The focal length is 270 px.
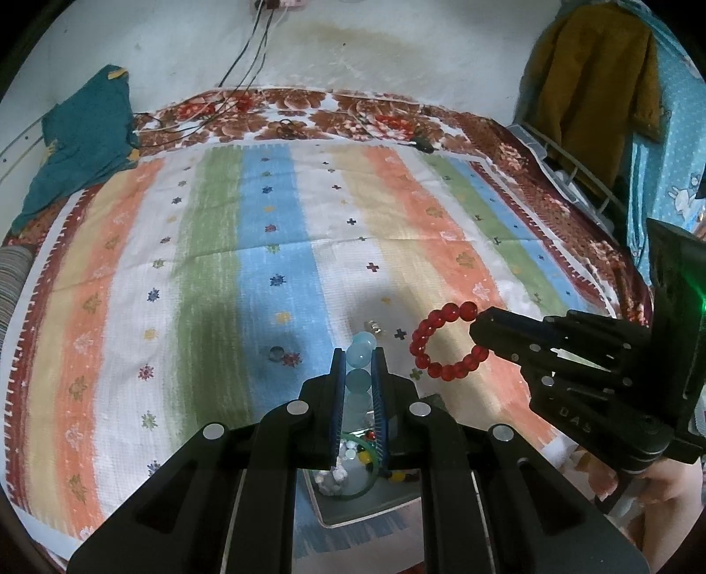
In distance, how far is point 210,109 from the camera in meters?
0.65

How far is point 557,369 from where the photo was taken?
10.8 cm

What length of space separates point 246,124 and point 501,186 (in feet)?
2.73

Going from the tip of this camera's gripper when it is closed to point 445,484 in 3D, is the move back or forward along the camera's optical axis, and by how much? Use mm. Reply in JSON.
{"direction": "back", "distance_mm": 81}

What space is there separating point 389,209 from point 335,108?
0.53 m

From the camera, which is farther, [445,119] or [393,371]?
[445,119]

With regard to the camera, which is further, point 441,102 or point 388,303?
point 441,102

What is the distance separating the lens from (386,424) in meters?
0.07

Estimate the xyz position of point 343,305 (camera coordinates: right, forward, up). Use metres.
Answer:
(-0.019, 0.363, -0.019)

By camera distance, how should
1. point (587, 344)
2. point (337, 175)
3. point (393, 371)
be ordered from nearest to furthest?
point (587, 344)
point (393, 371)
point (337, 175)

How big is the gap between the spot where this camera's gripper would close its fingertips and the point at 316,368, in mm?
188

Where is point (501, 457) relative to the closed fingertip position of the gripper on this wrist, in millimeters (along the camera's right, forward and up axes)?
(39, -75, -10)

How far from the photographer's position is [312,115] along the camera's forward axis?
728mm

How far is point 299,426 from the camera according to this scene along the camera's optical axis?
73 millimetres

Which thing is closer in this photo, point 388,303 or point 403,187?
point 388,303

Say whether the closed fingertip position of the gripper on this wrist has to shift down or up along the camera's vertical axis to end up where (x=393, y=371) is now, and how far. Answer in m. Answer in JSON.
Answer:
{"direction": "down", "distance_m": 0.062}

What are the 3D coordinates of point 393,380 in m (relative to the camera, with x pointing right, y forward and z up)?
(0.013, 0.097, -0.033)

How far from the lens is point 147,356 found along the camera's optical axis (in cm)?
25.3

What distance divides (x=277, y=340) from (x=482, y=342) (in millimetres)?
239

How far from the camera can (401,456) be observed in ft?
0.21

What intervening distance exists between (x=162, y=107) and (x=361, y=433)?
1.11 metres

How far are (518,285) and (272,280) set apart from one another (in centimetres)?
44.8

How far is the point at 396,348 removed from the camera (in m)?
0.34

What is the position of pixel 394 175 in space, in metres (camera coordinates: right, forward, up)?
(0.089, 0.615, 0.281)

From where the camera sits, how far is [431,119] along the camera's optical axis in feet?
2.83

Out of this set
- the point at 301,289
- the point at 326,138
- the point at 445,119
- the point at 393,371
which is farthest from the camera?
the point at 445,119

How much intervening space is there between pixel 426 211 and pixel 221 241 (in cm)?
40.5
